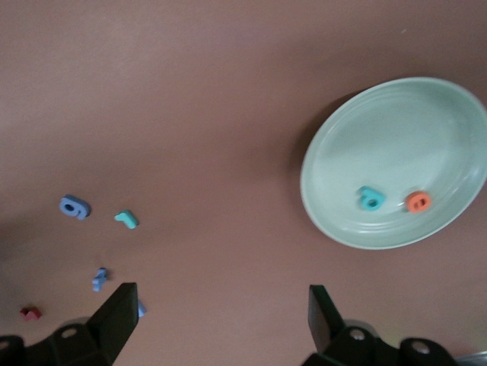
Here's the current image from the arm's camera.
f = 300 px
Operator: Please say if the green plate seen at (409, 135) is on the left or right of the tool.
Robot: right
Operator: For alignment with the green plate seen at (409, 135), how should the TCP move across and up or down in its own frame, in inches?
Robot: 7.4 inches to the right, 3.7 inches up
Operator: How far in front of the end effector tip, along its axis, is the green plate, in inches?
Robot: about 6.3 inches
